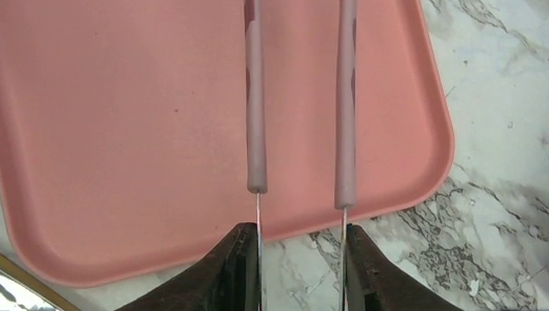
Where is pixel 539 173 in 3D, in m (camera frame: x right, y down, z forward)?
(0.150, 0.010, 0.242)

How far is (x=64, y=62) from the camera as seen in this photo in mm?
237

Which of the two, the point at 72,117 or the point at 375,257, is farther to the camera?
the point at 72,117

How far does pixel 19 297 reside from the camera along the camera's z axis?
8.76 inches

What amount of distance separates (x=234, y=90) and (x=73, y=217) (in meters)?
0.101

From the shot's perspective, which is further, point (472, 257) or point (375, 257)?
point (472, 257)

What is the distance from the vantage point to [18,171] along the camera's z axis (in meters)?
0.229

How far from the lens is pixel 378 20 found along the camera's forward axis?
0.805ft

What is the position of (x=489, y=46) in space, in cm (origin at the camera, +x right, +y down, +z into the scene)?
(12.3, -6.2, 24.9)

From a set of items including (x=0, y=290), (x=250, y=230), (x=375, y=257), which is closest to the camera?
(x=375, y=257)

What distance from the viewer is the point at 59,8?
9.44 inches

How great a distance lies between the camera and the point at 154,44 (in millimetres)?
240

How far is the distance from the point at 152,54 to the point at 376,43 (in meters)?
0.117

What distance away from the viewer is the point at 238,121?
0.236m

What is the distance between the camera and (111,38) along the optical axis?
23.9 centimetres

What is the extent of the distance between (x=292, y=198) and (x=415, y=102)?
0.278 feet

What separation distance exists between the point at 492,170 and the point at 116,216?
200 mm

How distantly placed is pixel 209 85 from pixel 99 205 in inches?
3.17

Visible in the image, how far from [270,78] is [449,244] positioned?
13.1 cm

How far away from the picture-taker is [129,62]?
0.238m

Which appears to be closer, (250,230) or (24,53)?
(250,230)

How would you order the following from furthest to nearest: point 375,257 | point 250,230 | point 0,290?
point 0,290 > point 250,230 > point 375,257

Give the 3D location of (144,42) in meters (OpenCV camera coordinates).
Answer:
(-0.065, -0.057, 0.240)
